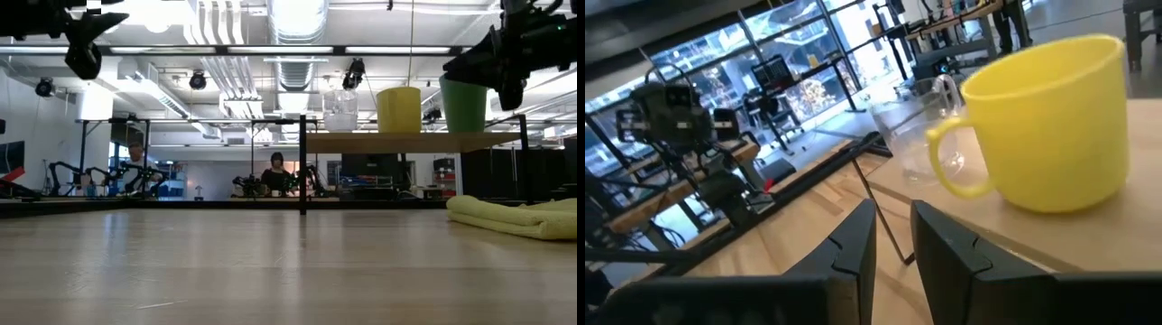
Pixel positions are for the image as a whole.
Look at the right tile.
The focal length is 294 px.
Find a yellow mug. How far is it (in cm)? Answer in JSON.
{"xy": [1054, 127], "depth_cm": 15.1}
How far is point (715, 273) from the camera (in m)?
0.61
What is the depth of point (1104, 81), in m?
0.14
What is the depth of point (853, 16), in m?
4.62
